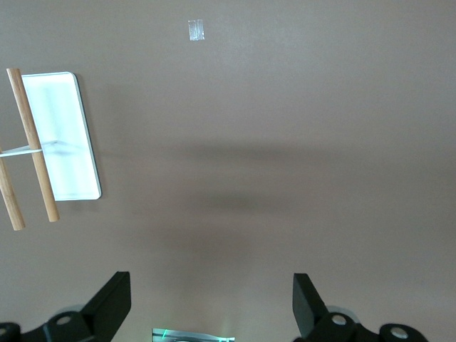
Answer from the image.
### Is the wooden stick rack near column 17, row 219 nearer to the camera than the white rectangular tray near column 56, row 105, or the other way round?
wooden stick rack

